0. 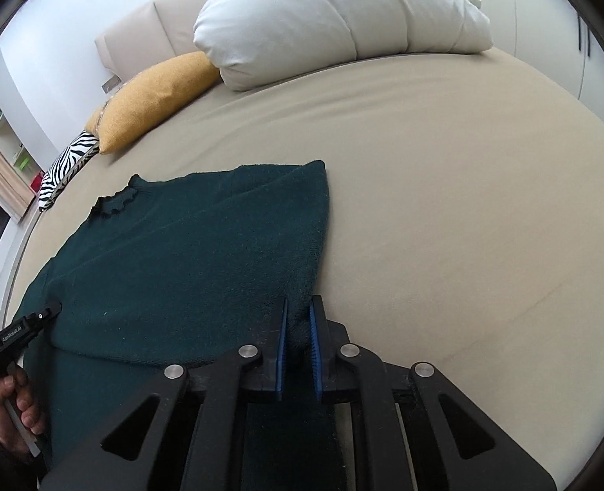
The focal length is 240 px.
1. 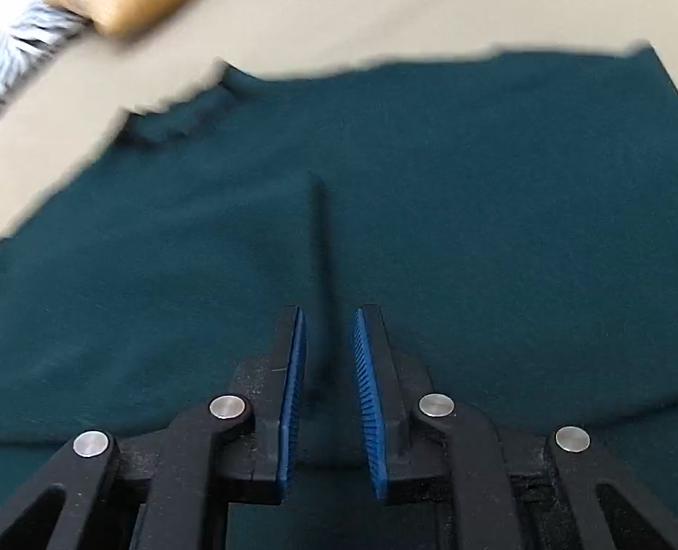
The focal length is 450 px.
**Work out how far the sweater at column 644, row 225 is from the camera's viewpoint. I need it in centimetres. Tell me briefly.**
I'd estimate 12.4cm.

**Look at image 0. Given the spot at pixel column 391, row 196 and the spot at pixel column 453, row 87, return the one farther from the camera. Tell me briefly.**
Looks like the spot at pixel column 453, row 87.

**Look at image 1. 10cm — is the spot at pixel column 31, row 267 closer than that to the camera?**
No.

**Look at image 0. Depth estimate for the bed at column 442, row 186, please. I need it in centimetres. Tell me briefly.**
It's about 15.7cm away.

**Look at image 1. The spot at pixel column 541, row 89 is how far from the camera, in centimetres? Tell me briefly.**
Roughly 16.7cm from the viewpoint.

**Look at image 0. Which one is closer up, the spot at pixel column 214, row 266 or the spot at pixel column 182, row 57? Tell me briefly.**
The spot at pixel column 214, row 266 is the nearer one.

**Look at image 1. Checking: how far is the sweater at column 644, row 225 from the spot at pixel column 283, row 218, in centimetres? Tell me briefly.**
Approximately 14.4cm.

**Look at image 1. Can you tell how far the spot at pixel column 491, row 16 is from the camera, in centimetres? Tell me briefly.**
20.4cm, roughly.

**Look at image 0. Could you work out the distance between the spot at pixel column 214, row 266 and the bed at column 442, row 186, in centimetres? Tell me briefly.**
About 17.7cm, straight-line.

